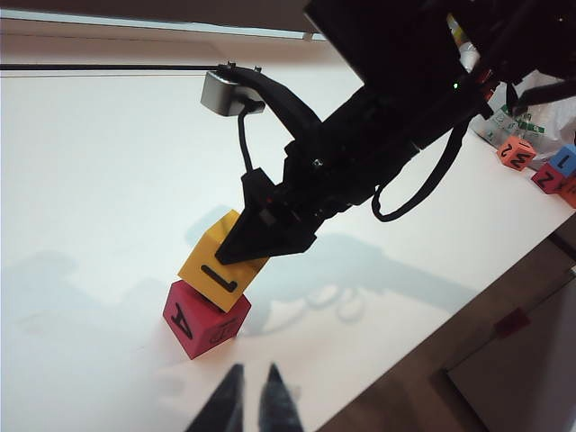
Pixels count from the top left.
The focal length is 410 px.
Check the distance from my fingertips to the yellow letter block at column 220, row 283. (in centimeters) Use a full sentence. The separation between the fingertips and the yellow letter block at column 220, row 283 measures 22.4 centimeters.
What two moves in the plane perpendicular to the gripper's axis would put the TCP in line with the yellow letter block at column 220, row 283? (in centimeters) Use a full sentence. The sideways and vertical offset from the gripper's axis to the yellow letter block at column 220, row 283 is 5.0 centimeters left and 11.7 centimeters down.
